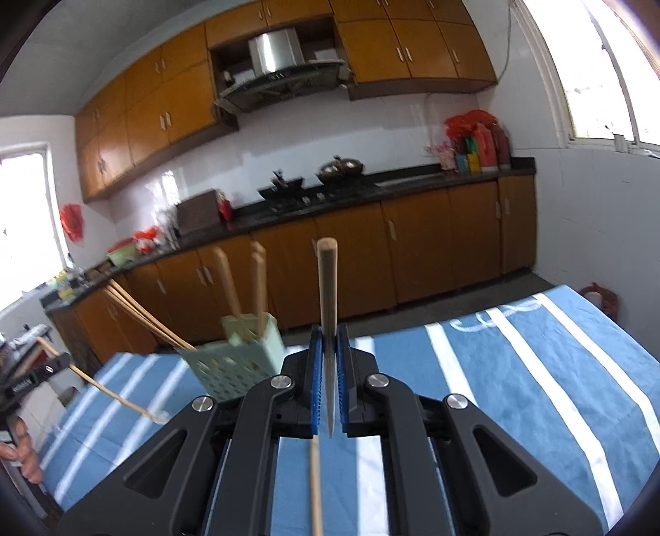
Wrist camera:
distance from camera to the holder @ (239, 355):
10.7 inches
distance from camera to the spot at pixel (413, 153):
69.8 inches
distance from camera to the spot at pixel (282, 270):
58.8 inches
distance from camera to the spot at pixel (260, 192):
61.6 inches
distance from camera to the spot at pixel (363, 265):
58.5 inches
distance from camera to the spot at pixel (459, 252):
57.2 inches
